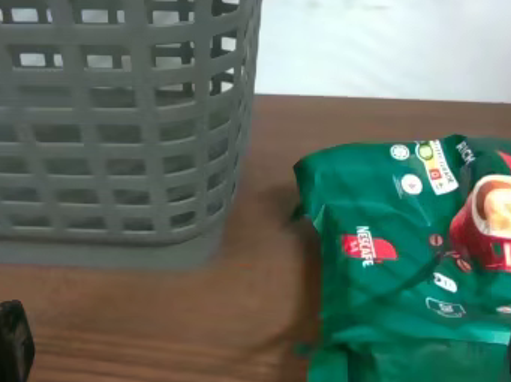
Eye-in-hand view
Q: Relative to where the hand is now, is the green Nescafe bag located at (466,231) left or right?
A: right
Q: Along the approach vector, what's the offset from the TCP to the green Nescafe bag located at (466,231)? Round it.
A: 17 cm
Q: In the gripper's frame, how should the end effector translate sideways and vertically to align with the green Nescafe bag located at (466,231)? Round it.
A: right: 11 cm / down: 9 cm
